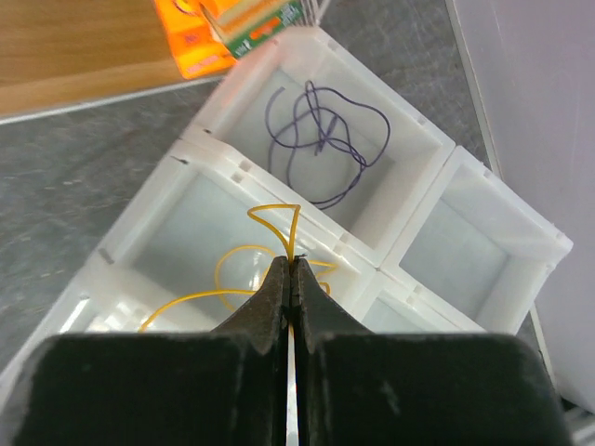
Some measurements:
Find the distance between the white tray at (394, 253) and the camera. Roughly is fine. approx. 28 cm
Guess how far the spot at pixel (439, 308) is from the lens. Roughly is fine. approx. 28 cm
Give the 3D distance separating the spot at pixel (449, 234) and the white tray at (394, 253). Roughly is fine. approx. 13 cm
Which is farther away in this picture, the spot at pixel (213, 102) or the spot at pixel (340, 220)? the spot at pixel (340, 220)
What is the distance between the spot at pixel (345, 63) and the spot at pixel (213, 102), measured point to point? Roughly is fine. approx. 11 cm
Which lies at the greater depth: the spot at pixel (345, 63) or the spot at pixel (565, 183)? the spot at pixel (565, 183)
